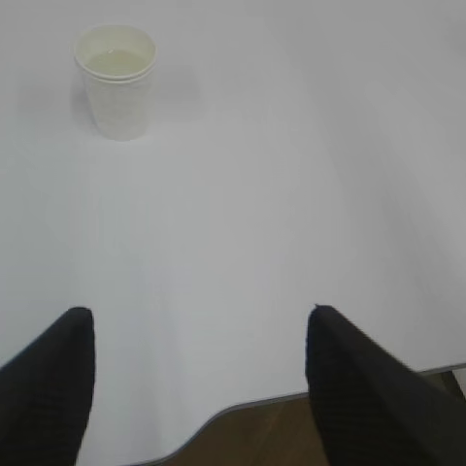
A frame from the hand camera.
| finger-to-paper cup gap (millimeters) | 315 |
